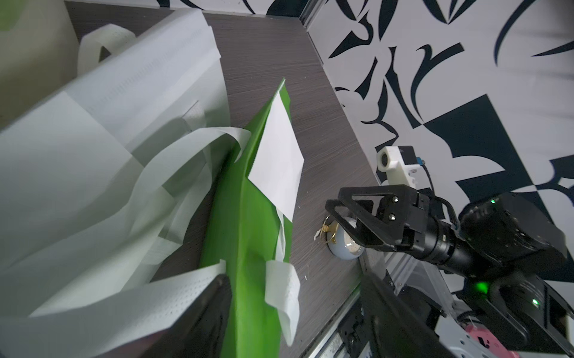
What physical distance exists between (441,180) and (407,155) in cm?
36.6

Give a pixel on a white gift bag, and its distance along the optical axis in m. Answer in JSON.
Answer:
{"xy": [77, 154], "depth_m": 0.105}

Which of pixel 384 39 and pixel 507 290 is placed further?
pixel 384 39

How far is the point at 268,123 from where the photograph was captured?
183 mm

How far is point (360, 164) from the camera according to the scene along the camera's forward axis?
2.024 ft

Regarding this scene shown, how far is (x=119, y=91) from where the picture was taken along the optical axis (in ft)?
0.394

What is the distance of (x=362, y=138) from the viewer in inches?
27.89

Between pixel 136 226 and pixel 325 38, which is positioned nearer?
pixel 136 226

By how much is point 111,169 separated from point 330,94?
0.615 meters

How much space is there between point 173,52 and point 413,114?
59.5 centimetres

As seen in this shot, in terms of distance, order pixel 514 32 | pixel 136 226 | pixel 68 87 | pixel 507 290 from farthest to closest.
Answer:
pixel 514 32, pixel 507 290, pixel 136 226, pixel 68 87

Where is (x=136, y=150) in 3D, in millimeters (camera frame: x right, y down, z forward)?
(-105, -14, 135)

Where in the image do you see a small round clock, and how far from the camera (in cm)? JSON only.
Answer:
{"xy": [345, 244], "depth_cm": 43.7}

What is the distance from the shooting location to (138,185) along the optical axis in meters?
0.136

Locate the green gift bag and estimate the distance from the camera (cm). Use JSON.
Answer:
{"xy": [245, 217], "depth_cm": 15.1}

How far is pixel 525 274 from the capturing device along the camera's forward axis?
0.207 m

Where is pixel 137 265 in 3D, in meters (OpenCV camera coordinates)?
(-0.131, 0.074, 0.170)

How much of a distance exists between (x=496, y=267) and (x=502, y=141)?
35.4cm

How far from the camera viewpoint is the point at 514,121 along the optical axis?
418 millimetres

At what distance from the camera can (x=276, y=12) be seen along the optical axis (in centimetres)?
62.0
